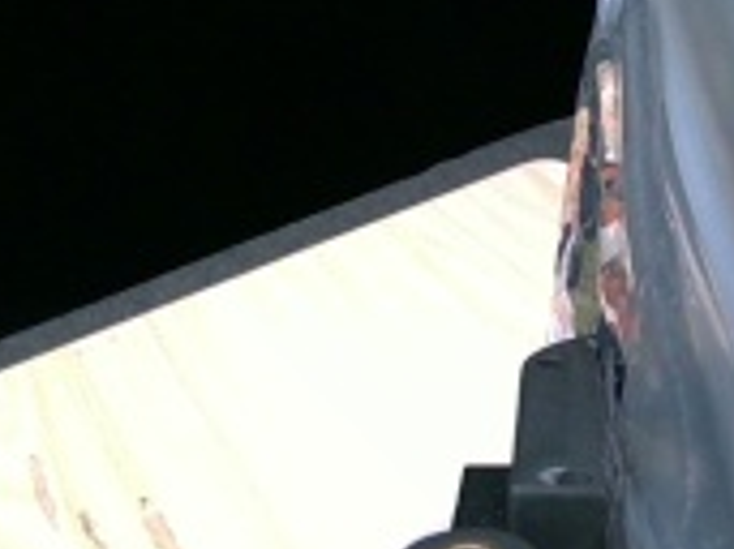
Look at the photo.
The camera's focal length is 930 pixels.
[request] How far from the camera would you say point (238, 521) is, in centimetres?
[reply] Around 41.3 centimetres.
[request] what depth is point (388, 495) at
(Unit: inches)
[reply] It's roughly 16.2 inches from the lens.
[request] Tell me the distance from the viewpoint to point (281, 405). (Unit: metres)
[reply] 0.463 metres or so.
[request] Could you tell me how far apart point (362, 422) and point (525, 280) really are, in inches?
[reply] Looks like 5.1 inches.
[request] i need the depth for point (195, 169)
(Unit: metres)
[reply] Its depth is about 0.700 metres.
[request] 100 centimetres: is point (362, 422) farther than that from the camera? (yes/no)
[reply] No.
